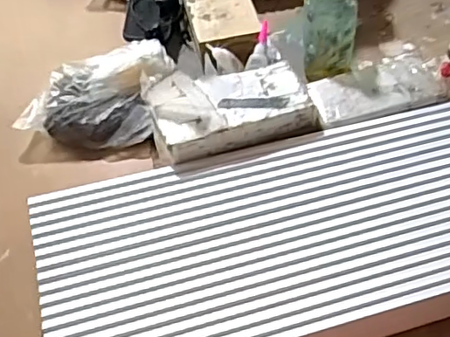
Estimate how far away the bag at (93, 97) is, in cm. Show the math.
Opposite edges: (13, 124), (173, 71)
Real size ≈ 26.2 cm
Size in pixels = sqrt((173 - 13)^2 + (124 - 71)^2) = 169 px
Focal length ≈ 530 px
Distance = focal length * real size / size in pixels = 530 * 26.2 / 169 = 82.2 cm
